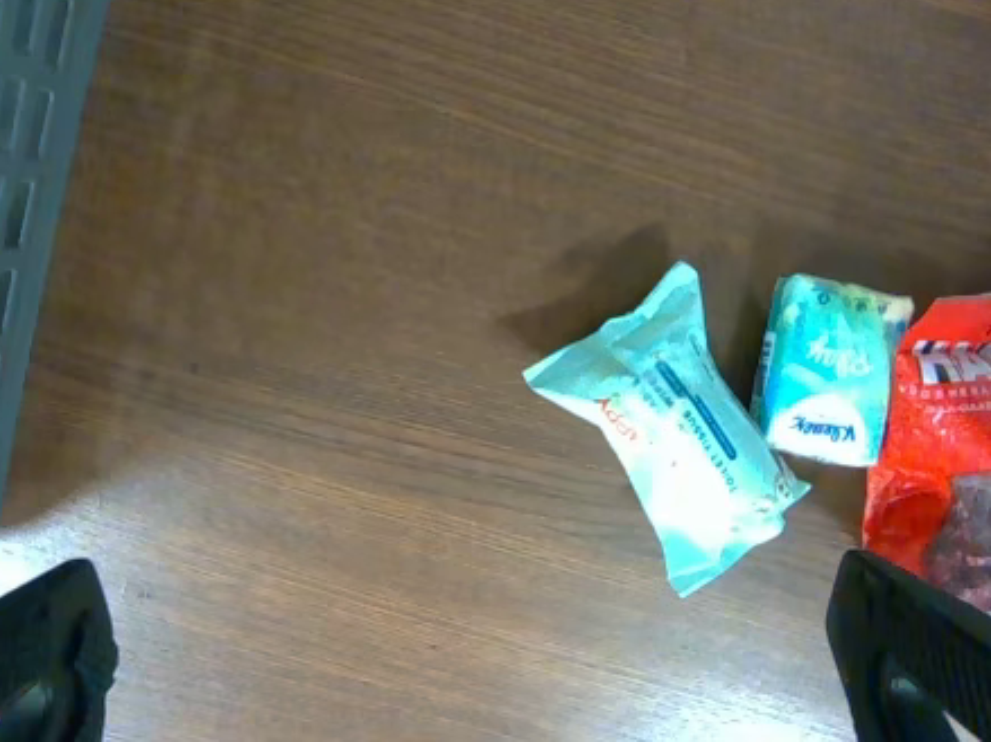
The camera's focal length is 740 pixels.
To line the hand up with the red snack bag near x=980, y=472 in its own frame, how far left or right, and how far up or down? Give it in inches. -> 8.4 in to the right and 4.4 in down
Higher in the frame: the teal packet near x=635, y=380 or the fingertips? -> the teal packet near x=635, y=380
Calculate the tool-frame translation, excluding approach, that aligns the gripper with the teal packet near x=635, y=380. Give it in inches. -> 2.6 in to the right and 3.0 in down
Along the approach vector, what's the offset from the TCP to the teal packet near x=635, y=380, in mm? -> around 192 mm
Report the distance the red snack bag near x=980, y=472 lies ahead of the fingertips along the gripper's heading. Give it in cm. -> around 17.9 cm
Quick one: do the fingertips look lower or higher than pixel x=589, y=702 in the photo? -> higher
